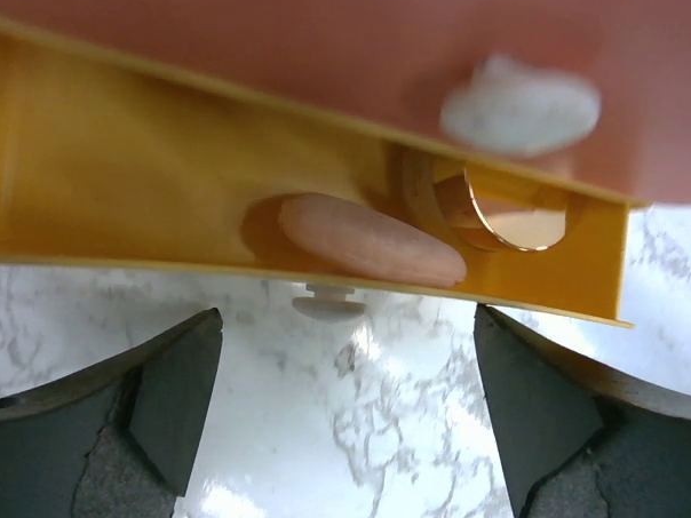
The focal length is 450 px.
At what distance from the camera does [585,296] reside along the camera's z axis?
0.482 feet

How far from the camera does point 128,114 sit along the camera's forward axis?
5.31 inches

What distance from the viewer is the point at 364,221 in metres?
0.12

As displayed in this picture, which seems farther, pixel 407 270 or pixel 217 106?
pixel 217 106

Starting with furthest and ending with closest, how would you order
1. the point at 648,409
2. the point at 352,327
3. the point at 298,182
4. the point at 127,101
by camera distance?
the point at 352,327, the point at 298,182, the point at 127,101, the point at 648,409

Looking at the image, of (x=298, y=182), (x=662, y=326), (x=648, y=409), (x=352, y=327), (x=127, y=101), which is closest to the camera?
(x=648, y=409)

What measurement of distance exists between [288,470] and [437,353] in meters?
0.08

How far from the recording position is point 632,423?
0.07 metres

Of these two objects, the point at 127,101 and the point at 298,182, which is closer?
the point at 127,101

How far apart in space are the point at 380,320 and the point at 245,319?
5.5cm

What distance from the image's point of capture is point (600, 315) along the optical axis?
0.14 m

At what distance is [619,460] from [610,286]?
8.7 centimetres

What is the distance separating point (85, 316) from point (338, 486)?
4.48 inches

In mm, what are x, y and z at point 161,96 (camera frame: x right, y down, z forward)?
(-56, -50, 138)

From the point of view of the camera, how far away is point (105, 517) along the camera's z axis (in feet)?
0.27

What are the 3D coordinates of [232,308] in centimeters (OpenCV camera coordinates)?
(-4.0, 1.7, 16.0)

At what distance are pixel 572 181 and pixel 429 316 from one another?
0.09 metres

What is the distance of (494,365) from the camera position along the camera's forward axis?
128mm

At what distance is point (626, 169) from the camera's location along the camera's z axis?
0.10 meters

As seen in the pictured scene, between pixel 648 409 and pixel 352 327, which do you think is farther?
pixel 352 327

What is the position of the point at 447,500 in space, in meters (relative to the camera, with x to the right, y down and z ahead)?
(0.046, 0.109, 0.199)

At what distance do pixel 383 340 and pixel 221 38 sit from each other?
0.14 meters

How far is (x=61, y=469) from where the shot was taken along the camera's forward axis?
0.07 m
